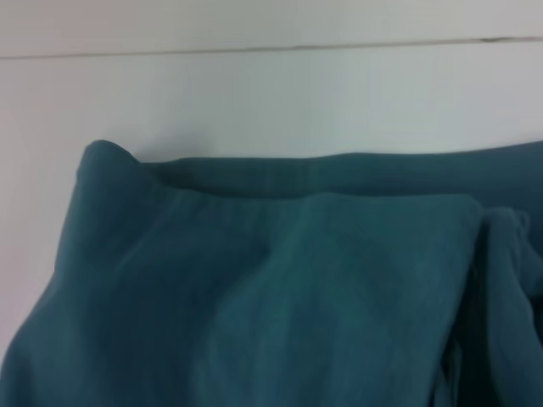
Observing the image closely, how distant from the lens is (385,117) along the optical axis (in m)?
0.29

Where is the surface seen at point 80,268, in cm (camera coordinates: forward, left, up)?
(25.1, 9.5, -3.1)

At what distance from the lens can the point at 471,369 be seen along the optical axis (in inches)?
7.63

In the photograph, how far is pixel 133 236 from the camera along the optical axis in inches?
10.51

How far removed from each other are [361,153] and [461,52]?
0.267ft

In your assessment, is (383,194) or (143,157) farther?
(143,157)

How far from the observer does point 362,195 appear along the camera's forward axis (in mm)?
268

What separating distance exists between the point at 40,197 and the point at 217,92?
0.14 meters

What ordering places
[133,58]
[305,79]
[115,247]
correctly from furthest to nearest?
[133,58] > [305,79] > [115,247]

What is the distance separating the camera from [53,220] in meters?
0.34

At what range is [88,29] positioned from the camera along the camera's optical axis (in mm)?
411

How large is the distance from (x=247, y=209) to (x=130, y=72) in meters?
0.17

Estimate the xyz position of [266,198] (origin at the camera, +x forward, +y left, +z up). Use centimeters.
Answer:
(28.2, 0.5, 0.4)

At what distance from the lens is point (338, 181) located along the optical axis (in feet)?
0.91

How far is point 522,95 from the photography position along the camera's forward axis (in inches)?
10.50

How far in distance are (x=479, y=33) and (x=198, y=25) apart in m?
0.19

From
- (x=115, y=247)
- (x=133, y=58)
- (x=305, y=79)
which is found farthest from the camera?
(x=133, y=58)

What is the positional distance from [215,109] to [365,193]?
121 millimetres

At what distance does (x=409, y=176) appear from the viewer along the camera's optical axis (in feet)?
0.87

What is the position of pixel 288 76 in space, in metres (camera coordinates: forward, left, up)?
(0.324, -0.007, 0.081)

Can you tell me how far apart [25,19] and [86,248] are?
0.953 ft

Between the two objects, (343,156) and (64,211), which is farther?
(64,211)

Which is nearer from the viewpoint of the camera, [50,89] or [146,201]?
[146,201]
